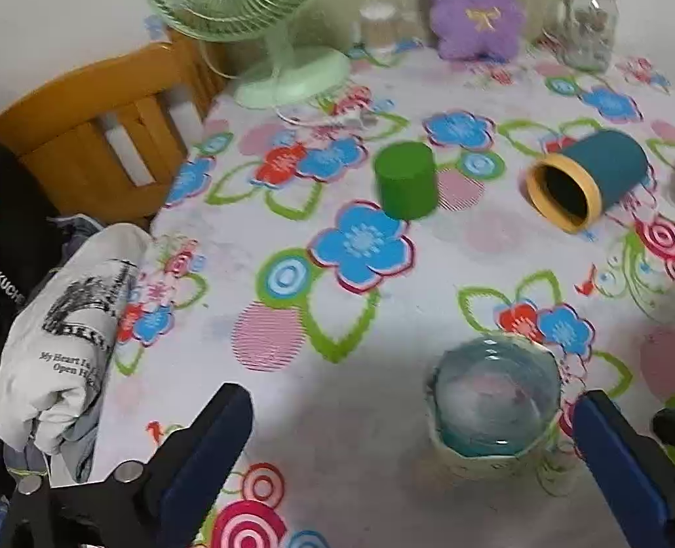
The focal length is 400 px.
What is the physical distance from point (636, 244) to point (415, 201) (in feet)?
0.629

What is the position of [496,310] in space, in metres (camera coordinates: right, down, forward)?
(0.109, 0.026, 0.262)

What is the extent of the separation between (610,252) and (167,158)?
0.754 meters

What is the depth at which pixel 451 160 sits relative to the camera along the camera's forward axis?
36.7 centimetres

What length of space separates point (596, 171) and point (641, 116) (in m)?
0.245

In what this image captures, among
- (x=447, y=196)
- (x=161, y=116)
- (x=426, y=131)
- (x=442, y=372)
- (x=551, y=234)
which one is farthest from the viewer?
(x=161, y=116)

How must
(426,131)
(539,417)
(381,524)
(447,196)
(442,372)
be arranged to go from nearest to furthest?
(539,417), (442,372), (381,524), (447,196), (426,131)

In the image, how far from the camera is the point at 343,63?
53.1 centimetres

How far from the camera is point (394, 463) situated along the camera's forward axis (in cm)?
21.7

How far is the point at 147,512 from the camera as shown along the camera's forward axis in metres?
0.065

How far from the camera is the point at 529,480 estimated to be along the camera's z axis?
0.190 m

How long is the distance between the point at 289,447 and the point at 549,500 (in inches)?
6.30

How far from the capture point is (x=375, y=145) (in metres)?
0.405

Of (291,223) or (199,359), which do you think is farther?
(291,223)

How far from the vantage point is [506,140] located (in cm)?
37.2

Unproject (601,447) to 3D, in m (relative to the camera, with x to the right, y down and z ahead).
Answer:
(0.064, 0.044, 0.078)

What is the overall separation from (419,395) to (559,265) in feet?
0.483

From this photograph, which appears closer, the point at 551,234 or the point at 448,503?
the point at 448,503

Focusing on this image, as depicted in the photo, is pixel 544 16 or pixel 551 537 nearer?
pixel 551 537

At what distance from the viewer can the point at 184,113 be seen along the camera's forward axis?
2.236 ft

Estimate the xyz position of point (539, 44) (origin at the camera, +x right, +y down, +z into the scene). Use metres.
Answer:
(0.311, -0.380, 0.518)

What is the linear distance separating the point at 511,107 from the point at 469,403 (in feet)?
1.249

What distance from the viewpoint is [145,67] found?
0.569m
